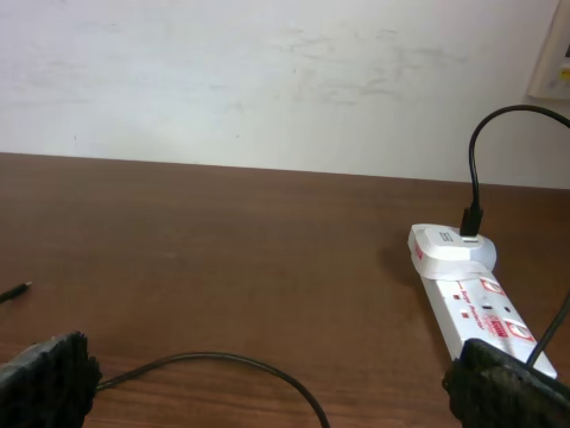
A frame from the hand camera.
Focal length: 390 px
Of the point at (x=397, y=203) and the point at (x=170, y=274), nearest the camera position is the point at (x=170, y=274).
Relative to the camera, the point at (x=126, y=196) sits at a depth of 52 centimetres.
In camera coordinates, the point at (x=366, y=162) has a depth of 62 centimetres.
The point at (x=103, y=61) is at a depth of 55 centimetres.
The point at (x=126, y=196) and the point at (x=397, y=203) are 38 centimetres apart.
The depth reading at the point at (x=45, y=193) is 52 centimetres.
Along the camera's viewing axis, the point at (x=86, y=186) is 54 centimetres out.
